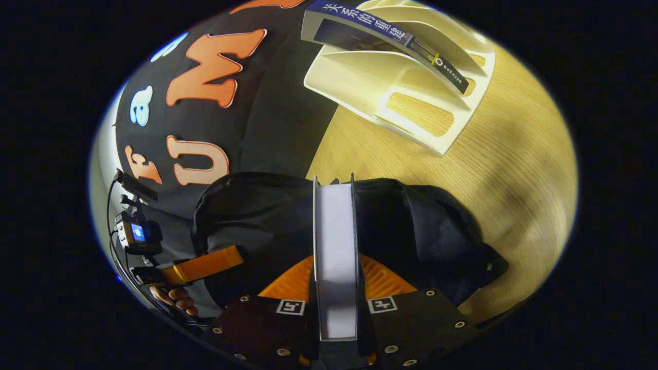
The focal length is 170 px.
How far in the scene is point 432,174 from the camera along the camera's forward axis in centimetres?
20.4

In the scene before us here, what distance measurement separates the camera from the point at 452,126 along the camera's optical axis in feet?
0.57

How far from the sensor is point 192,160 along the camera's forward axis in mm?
522

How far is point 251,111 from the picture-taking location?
473 millimetres

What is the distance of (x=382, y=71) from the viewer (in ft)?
0.85

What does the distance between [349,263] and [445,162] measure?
7.54 inches

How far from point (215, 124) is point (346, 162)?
0.50 metres

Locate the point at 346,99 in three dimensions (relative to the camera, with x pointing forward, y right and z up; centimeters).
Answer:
(28.6, 3.2, 20.2)

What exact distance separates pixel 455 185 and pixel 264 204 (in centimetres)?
23.3

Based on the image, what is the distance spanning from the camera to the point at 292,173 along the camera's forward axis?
76.1 centimetres

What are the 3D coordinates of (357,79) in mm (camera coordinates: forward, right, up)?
(270, 56, 259)

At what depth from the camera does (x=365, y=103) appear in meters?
0.31

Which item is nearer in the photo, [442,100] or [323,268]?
[323,268]

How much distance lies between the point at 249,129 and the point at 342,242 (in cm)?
59.0

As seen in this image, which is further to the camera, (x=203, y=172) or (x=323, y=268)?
(x=203, y=172)

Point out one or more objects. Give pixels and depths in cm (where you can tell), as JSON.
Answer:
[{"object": "white book", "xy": [335, 231], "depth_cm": 12.5}, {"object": "schoolbag", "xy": [411, 220]}, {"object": "blue-spined book", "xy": [381, 36]}]

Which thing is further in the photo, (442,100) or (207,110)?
(207,110)

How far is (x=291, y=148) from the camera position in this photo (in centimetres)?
65.2
